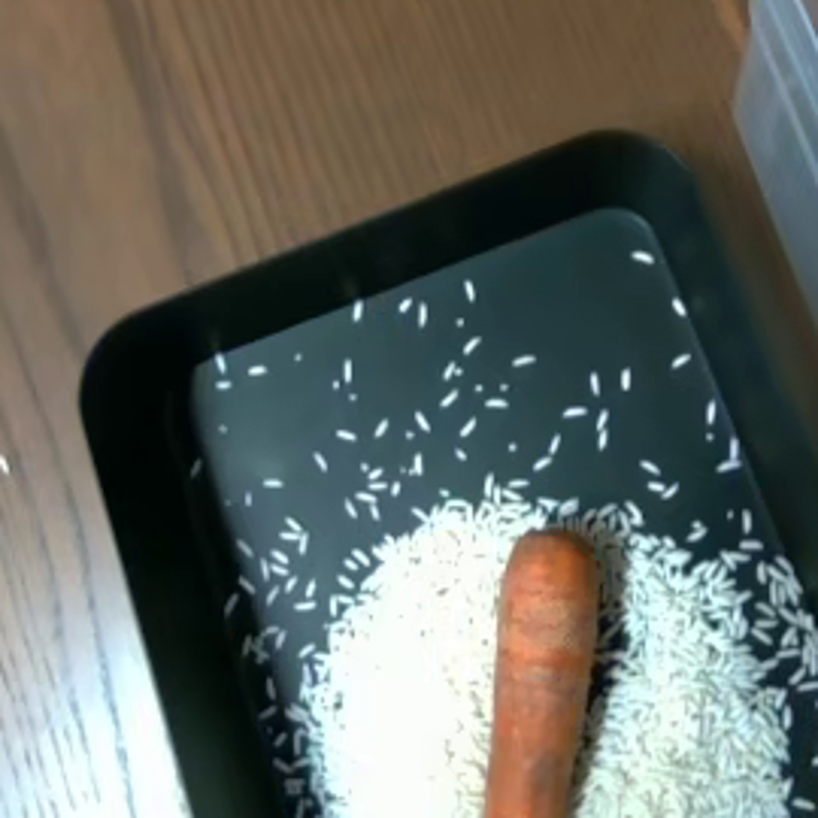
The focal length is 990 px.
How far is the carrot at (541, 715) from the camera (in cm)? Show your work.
Physical span ~ 2.4 cm
Edges: (494, 712), (582, 719)
Apparent span = sqrt((582 - 494)**2 + (719 - 712)**2) = 88 px
Distance from the camera = focal length * physical span / apparent span = 990 * 2.4 / 88 = 27.0 cm
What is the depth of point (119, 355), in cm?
29.2
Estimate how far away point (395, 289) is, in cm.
31.5
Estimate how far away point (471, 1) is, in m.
0.329
